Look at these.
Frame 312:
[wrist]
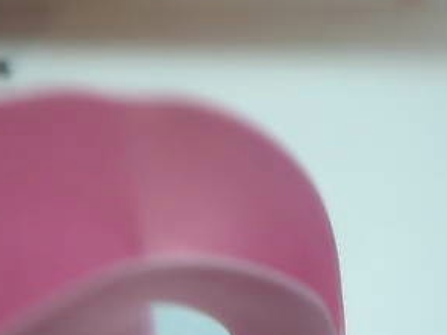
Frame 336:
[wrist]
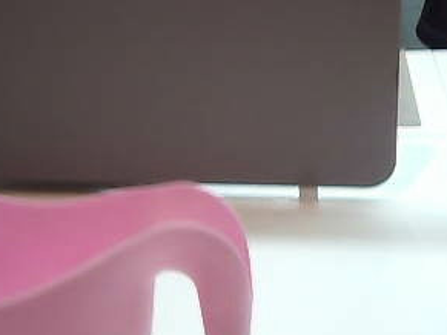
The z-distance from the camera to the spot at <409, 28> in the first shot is 55.8 cm.
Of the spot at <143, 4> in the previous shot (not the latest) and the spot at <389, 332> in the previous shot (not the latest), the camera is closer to the spot at <389, 332> in the previous shot (not the latest).
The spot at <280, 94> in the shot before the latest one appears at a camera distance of 52.5 cm.
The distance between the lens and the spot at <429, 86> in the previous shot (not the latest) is 50.6 cm.
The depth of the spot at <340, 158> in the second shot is 83.0 cm.
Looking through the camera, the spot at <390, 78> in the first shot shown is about 51.9 cm away.
